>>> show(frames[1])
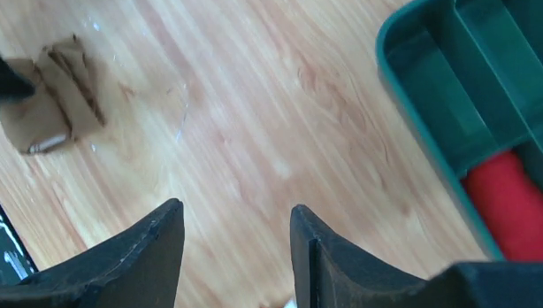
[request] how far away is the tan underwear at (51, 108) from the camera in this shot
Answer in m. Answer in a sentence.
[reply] That's 0.374 m.
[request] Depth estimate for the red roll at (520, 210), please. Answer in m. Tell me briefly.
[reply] About 0.285 m.
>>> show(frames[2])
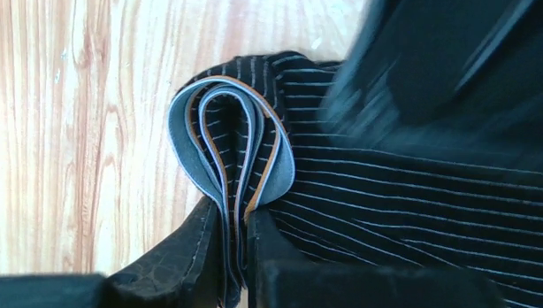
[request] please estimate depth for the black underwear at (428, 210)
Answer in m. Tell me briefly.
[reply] Looks like 0.147 m.
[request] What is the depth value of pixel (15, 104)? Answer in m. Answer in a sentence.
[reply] The camera is 0.180 m from pixel (15, 104).
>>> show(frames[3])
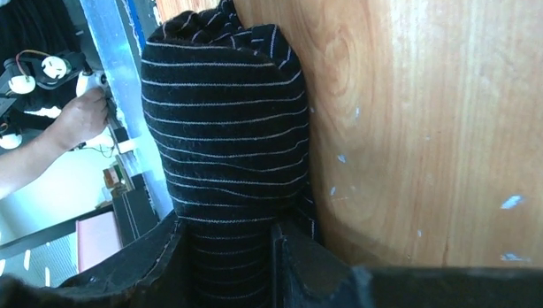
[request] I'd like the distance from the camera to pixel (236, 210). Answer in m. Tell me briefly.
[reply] About 0.111 m from the camera.
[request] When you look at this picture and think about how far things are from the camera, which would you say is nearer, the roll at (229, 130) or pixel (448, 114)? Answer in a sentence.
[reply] The closer one is pixel (448, 114).
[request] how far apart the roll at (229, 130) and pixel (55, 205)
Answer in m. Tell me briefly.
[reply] Estimated: 1.916 m.
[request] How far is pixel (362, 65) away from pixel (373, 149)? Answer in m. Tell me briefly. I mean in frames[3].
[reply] About 0.020 m.
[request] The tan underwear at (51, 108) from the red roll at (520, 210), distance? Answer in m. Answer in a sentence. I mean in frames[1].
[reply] I'd say 0.425 m.
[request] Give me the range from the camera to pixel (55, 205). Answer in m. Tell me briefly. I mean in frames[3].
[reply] Roughly 1.717 m from the viewpoint.
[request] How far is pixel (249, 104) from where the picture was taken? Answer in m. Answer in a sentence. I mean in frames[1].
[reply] I'd estimate 0.365 m.
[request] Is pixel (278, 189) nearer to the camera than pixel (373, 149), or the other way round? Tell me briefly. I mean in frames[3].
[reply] Pixel (373, 149).
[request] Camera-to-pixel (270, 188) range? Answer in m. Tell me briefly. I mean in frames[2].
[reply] 0.142 m or so.
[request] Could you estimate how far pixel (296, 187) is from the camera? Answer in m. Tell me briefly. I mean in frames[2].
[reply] Approximately 0.155 m.
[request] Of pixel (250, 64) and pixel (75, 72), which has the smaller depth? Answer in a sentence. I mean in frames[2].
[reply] Pretty sure it's pixel (250, 64).
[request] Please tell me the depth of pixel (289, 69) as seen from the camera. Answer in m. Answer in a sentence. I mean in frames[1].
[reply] I'd say 0.359 m.
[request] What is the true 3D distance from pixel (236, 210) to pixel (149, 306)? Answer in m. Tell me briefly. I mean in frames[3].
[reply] 0.041 m or so.
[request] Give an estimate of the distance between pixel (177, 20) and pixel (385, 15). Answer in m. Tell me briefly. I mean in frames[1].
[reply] Roughly 0.197 m in a straight line.
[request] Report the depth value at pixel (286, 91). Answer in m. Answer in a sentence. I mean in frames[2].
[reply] I'd estimate 0.152 m.
